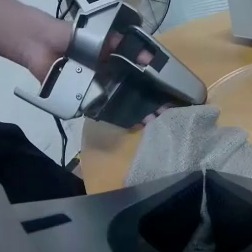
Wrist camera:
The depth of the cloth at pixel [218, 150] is 11cm.
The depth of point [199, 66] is 24cm.
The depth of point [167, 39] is 48cm.
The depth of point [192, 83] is 14cm.
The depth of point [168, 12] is 97cm.
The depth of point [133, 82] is 16cm.
